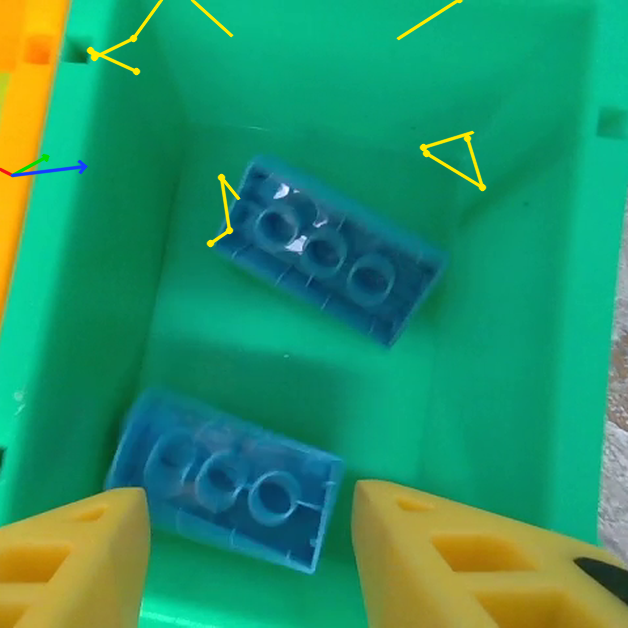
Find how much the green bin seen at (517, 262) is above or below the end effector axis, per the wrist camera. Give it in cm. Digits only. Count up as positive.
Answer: 3.3
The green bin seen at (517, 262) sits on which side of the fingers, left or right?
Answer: right
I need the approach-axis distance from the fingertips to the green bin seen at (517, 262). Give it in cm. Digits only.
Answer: 4.2
